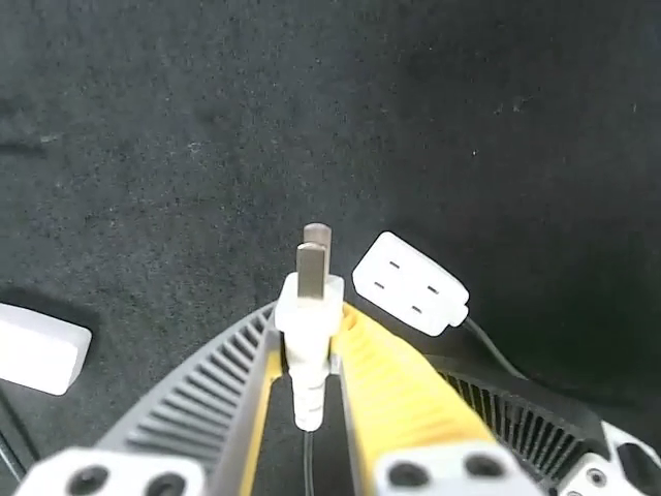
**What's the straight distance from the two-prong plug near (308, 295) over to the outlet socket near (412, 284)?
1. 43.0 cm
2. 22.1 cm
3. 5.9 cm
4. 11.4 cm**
4

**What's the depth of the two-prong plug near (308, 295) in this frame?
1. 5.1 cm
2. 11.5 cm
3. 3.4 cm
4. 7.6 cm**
2

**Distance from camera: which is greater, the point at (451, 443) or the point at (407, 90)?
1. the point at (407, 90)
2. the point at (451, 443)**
1

